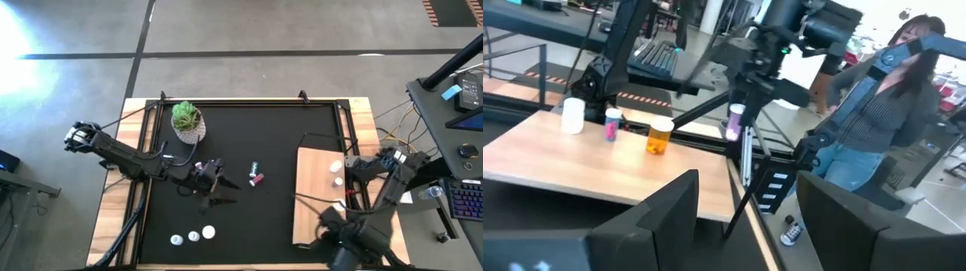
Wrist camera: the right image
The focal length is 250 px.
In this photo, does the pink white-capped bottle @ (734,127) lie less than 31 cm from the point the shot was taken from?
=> No
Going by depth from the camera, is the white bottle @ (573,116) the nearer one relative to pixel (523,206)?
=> No
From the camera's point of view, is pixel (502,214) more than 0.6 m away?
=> No
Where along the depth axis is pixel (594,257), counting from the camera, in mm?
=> 37 mm
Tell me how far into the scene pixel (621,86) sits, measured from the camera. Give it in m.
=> 0.54 m
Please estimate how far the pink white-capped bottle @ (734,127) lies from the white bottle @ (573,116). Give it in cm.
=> 29 cm
